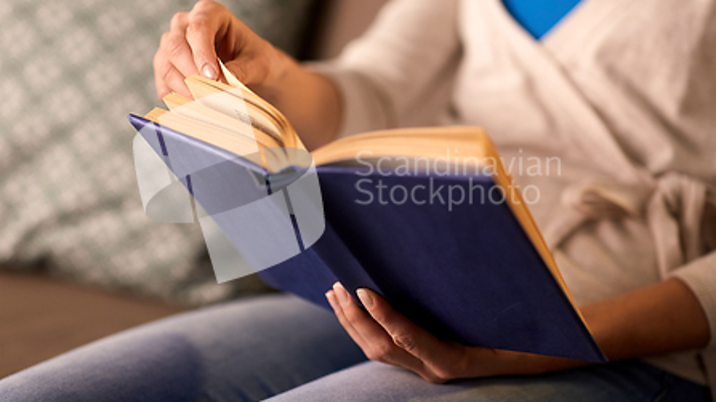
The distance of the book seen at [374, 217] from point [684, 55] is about 362 millimetres.
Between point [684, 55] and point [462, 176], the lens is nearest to point [462, 176].
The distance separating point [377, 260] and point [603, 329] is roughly 200 millimetres.
